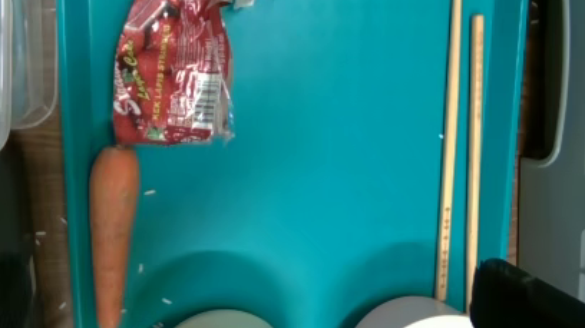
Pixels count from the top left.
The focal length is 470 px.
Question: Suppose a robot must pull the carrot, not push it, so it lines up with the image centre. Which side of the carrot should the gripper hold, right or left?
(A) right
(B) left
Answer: A

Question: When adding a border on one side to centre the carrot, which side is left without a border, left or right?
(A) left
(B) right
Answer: B

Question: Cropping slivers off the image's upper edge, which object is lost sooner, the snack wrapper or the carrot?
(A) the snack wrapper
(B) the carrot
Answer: A

